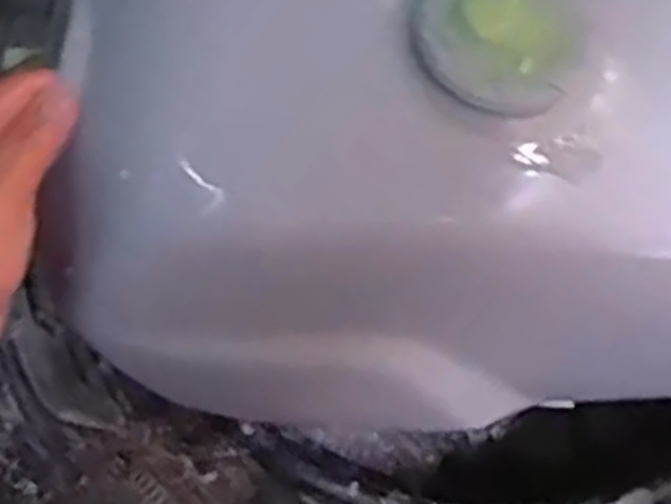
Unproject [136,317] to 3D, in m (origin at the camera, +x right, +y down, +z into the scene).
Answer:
(-0.091, 0.029, 0.459)

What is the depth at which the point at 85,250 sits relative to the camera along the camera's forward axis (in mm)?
449

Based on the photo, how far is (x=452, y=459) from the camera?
0.801m

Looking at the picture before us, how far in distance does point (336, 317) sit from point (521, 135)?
0.390 ft

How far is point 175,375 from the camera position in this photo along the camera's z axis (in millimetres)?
484

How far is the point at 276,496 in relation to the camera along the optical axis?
57.8 cm

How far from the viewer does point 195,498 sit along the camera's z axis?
57.1cm

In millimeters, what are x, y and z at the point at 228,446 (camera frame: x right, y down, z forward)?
(-62, 111, 589)

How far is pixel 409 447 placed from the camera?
803 millimetres

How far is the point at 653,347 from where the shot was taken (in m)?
0.508

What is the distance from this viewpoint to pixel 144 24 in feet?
1.475

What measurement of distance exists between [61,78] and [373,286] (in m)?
0.167

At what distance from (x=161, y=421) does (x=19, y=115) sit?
22.4 centimetres

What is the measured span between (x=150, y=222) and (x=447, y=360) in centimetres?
16.4

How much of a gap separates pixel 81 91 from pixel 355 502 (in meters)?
0.293

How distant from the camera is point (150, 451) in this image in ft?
1.894

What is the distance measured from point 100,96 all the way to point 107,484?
9.42 inches

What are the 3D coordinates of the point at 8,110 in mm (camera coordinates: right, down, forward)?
(-141, -62, 425)
